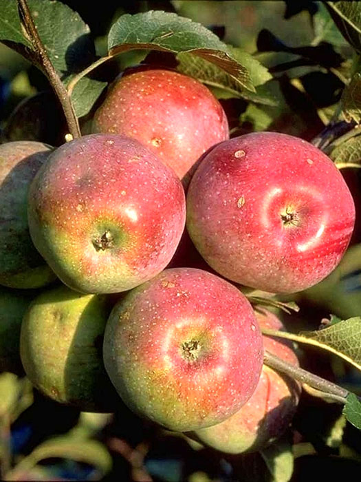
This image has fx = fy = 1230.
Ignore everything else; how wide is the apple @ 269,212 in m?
0.074 meters or so.
